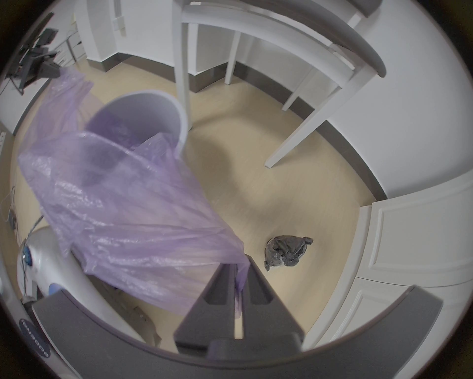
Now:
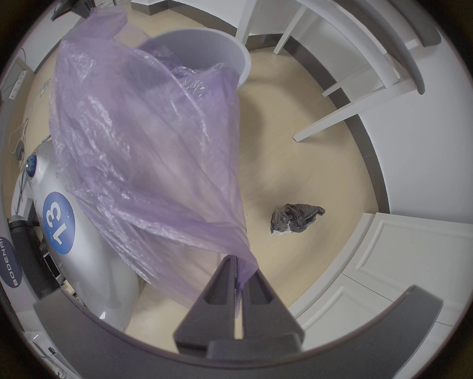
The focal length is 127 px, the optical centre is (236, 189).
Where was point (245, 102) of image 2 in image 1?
[208, 145]
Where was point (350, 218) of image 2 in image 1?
[348, 219]
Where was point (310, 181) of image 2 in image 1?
[295, 202]
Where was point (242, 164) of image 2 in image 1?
[220, 210]
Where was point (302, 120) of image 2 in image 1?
[269, 143]
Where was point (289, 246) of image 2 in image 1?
[293, 272]
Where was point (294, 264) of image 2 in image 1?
[304, 287]
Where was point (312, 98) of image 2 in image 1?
[274, 117]
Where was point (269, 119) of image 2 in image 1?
[235, 155]
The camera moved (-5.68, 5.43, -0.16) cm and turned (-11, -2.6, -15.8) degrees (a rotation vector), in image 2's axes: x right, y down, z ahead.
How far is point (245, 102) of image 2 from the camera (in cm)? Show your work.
Same point in image 1: (208, 145)
Lens distortion: too large to triangulate
Estimated depth: about 40.3 cm
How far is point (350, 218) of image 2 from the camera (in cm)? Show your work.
Same point in image 1: (348, 219)
Lens distortion: too large to triangulate
Estimated depth: about 52.5 cm
